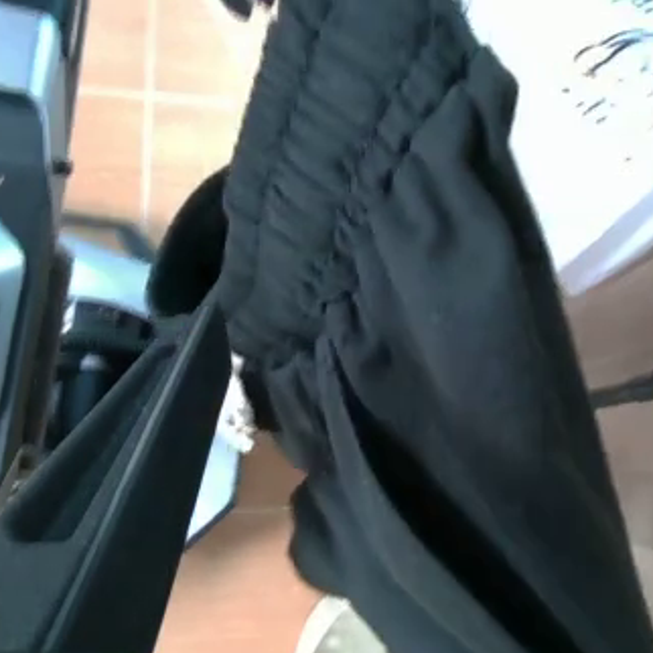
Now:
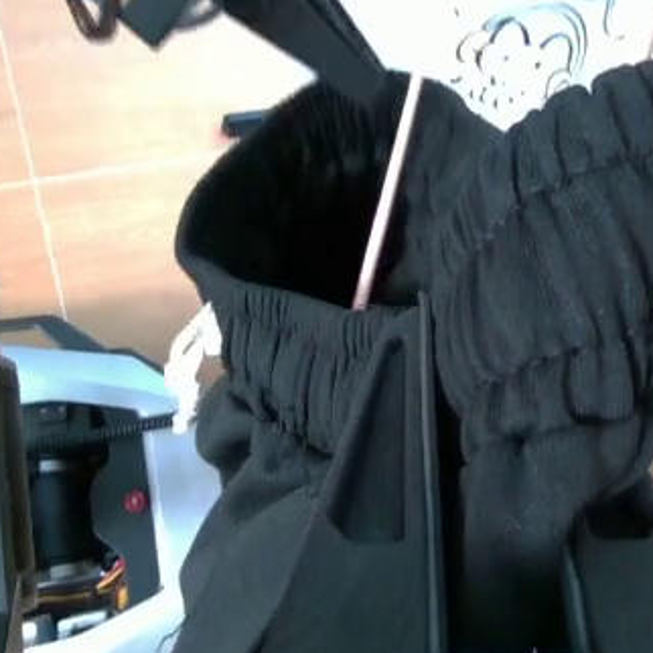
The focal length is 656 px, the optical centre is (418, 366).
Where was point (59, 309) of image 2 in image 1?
[141, 220]
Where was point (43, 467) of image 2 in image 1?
[86, 362]
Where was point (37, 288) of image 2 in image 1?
[125, 197]
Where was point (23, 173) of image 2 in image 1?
[139, 83]
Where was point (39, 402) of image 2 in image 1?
[96, 301]
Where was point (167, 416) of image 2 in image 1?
hidden
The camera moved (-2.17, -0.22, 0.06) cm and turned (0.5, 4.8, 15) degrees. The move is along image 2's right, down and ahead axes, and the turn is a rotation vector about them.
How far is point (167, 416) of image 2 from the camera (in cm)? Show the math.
Match in image 1: hidden, so can't triangulate
Depth ≈ 94.6 cm
